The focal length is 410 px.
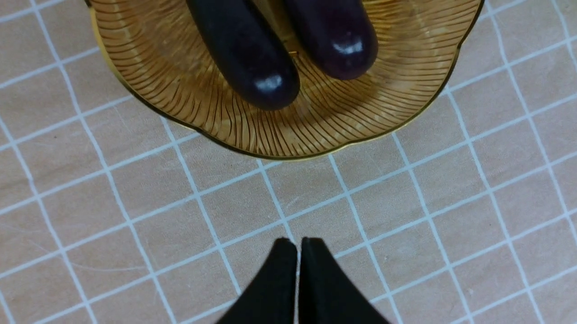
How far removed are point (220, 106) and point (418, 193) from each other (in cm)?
15.1

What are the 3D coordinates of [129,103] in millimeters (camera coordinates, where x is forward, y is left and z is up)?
(277, 109, 43)

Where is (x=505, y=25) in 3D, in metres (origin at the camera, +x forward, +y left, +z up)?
(0.297, -0.156, 0.103)

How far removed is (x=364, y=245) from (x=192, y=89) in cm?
15.9

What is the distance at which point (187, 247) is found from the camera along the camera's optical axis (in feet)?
0.917

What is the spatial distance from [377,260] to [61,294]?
0.709ft

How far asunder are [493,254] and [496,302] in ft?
0.114

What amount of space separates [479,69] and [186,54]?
0.682 ft

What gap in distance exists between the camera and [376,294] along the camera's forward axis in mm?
289

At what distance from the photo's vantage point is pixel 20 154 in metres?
0.272

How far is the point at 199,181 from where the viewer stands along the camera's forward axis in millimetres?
280

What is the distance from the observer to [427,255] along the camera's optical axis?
29.2 cm

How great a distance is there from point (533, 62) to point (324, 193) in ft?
0.593

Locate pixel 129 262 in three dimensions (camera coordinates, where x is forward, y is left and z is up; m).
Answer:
(0.277, 0.109, -0.065)

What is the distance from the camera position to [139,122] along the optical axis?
0.277m

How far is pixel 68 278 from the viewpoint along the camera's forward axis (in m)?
0.274

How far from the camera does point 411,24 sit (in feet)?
0.931

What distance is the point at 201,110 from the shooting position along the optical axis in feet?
0.854
